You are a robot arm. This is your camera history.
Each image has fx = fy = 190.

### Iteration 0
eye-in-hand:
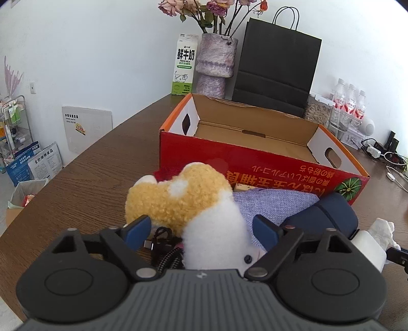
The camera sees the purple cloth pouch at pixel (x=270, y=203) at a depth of 21.0 centimetres.
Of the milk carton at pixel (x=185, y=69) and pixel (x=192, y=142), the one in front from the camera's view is pixel (x=192, y=142).

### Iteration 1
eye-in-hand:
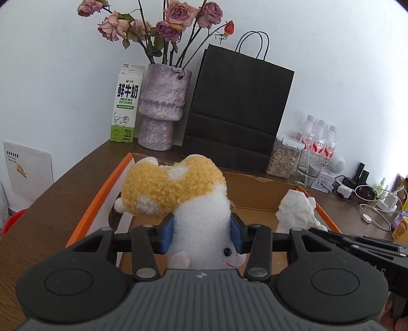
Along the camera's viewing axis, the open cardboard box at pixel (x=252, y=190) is 34.7 centimetres out.
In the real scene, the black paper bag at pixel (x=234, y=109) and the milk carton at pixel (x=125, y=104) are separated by 30.6 centimetres, point to point.

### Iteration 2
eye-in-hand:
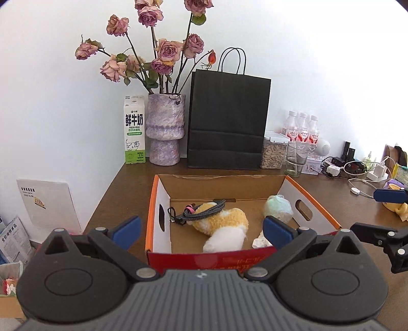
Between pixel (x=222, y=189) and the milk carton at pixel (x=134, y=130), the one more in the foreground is pixel (x=222, y=189).
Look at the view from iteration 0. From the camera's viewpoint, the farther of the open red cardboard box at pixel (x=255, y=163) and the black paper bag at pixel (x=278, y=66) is the black paper bag.

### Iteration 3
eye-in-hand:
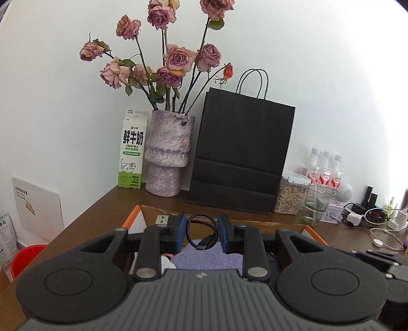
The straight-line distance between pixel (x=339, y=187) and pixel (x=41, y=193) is 130.8 centimetres.
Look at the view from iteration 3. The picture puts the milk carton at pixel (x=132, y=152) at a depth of 52.7 centimetres.
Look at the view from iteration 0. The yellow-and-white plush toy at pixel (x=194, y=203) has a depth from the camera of 14.3 centimetres.
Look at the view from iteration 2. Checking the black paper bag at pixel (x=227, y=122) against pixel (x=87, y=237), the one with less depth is pixel (x=87, y=237).
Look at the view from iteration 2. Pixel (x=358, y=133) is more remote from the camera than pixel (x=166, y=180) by 35.7 centimetres.
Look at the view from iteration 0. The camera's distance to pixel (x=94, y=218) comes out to 18.7 centimetres.
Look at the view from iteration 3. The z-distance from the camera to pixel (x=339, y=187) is 60.3 centimetres.
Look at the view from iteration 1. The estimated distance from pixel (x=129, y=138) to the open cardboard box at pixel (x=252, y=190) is 38.5 centimetres.
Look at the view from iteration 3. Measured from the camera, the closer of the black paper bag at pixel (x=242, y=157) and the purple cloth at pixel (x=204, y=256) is the purple cloth.
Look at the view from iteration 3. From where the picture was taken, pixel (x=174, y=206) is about 49.3 centimetres away.
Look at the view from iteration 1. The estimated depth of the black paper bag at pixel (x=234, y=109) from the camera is 48.9 centimetres.
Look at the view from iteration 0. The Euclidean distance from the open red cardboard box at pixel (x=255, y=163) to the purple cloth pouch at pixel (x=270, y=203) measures 5.6 centimetres.
